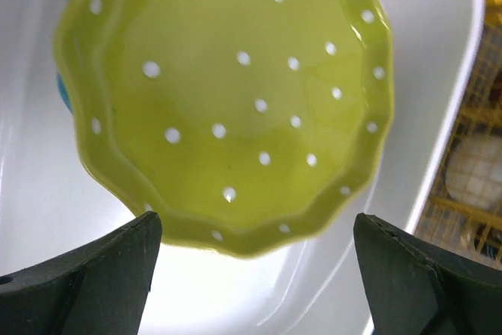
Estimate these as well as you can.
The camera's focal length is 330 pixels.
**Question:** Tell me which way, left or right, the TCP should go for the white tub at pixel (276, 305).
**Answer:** Right

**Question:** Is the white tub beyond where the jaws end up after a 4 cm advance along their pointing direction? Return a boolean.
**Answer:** False

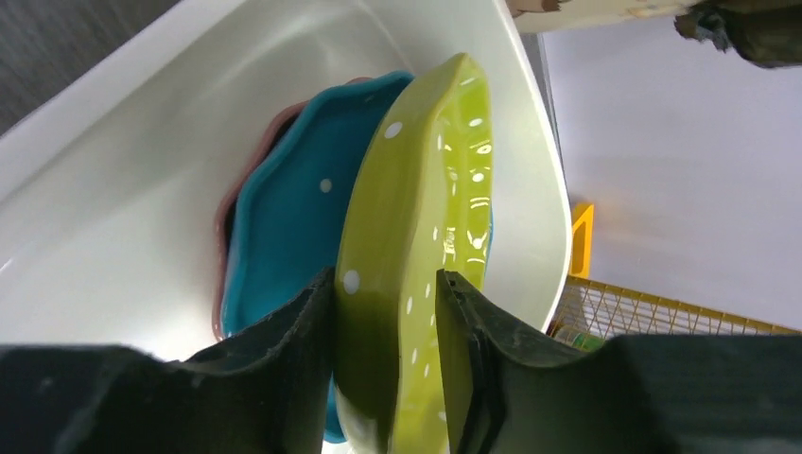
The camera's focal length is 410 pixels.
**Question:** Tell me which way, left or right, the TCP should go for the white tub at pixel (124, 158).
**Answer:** Left

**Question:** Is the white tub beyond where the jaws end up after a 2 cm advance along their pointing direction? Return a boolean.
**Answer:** True

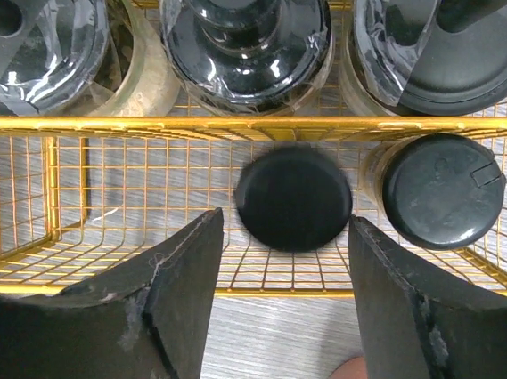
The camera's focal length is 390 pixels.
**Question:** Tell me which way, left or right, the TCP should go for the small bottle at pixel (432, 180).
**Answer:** Right

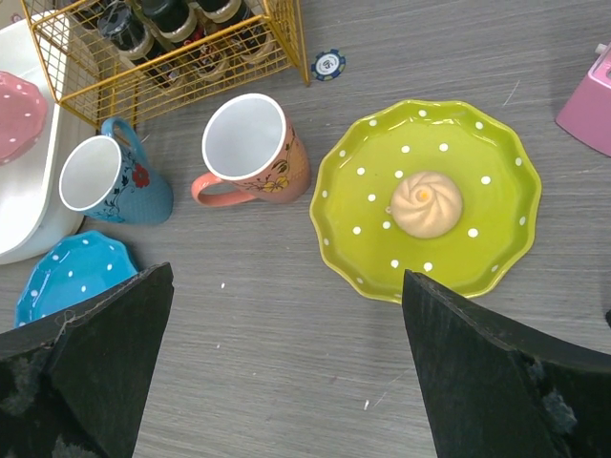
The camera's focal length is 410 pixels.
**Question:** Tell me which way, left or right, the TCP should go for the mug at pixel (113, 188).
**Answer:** Left

